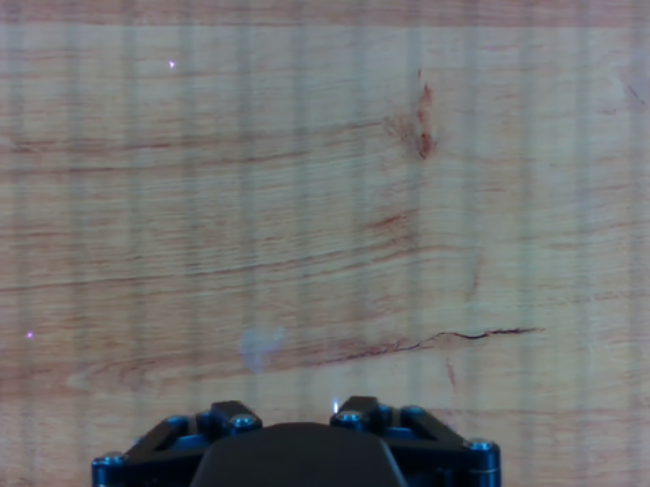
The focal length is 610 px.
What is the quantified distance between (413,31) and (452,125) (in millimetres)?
71

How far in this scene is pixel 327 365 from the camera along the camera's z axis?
44.3 cm

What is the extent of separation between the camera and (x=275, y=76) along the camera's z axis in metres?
0.434

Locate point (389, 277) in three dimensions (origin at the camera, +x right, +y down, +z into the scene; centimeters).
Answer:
(4.6, 2.5, 44.3)

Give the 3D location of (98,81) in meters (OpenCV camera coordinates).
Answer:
(-0.160, -0.114, 0.428)

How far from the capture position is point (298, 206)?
1.437ft

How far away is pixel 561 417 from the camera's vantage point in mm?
452

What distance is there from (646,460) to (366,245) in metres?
0.260

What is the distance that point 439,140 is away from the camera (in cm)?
44.1

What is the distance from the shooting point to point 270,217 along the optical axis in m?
0.438

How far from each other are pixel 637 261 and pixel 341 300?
214 millimetres

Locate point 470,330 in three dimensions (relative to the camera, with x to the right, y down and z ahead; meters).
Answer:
(0.105, 0.063, 0.447)

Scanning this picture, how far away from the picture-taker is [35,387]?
1.418 ft

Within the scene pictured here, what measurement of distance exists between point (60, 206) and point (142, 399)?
0.151 m

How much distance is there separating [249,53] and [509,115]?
0.622ft

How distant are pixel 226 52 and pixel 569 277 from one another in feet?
0.962

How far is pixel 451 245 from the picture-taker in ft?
1.458

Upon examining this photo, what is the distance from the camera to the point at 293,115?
1.429 feet
